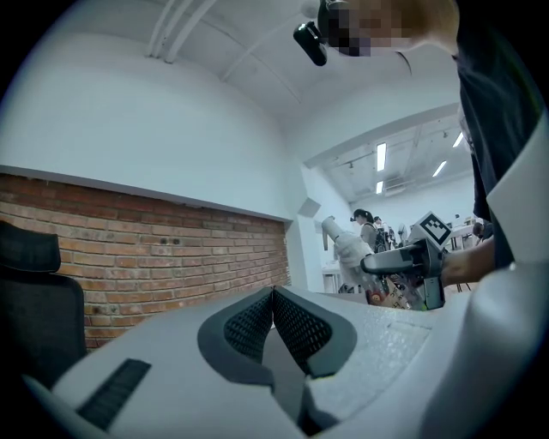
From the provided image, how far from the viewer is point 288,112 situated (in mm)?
1790

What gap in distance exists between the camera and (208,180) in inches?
30.05

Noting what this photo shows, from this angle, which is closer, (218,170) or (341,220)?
(218,170)

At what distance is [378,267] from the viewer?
0.478 feet

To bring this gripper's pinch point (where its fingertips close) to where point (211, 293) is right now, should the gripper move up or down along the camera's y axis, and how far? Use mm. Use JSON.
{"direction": "down", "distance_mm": 419}

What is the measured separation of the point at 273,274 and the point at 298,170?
1197 mm

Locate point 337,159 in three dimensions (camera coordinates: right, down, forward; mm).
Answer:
(1672, -1629, 3052)

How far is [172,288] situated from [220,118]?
4.454ft

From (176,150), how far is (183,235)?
52.5cm

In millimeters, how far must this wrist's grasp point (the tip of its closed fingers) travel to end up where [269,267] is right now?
1139

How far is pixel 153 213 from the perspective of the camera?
587 mm

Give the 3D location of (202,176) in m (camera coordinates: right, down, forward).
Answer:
(-0.453, -0.282, 0.741)

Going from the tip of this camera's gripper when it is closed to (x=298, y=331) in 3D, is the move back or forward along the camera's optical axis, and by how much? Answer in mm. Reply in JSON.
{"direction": "back", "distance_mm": 39}

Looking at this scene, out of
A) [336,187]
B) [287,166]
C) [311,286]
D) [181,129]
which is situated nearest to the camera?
[181,129]

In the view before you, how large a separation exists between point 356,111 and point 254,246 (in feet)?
6.373

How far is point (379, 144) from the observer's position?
216.6cm

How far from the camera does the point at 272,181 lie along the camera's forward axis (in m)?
1.315

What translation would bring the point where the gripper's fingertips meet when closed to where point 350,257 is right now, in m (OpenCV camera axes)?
(0.120, 0.009, 0.086)

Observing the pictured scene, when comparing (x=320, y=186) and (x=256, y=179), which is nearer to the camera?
(x=256, y=179)

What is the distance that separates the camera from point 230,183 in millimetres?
897

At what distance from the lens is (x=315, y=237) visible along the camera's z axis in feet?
5.380

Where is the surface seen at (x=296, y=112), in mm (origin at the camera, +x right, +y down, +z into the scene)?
(351, -1719, 1704)

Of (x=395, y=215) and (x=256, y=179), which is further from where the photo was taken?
(x=395, y=215)

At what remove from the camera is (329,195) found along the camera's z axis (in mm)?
3253

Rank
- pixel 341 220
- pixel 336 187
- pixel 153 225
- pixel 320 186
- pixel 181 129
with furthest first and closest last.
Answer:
pixel 336 187 > pixel 341 220 > pixel 320 186 > pixel 181 129 > pixel 153 225

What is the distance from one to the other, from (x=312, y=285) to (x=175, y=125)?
1874 mm

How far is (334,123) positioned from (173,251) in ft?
6.741
